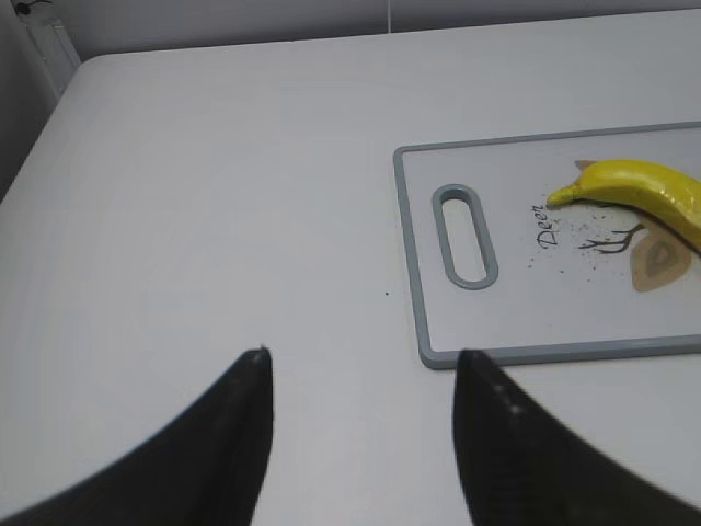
[INFO] viewer distance to pixel (158, 267): 17.6in
[INFO] pixel (204, 183) depth value: 20.1in
[INFO] estimated 3D distance, pixel (514, 216) to pixel (204, 183): 11.2in
[INFO] farther from viewpoint pixel (440, 215) vs pixel (435, 401): pixel (440, 215)
[INFO] distance to pixel (348, 94) minus distance to pixel (514, 216): 5.5in
[INFO] distance from camera to pixel (426, 25): 26.9in
[INFO] 3D distance between pixel (348, 94) and pixel (158, 267): 10.9in
[INFO] range pixel (435, 401) to pixel (426, 25): 19.9in
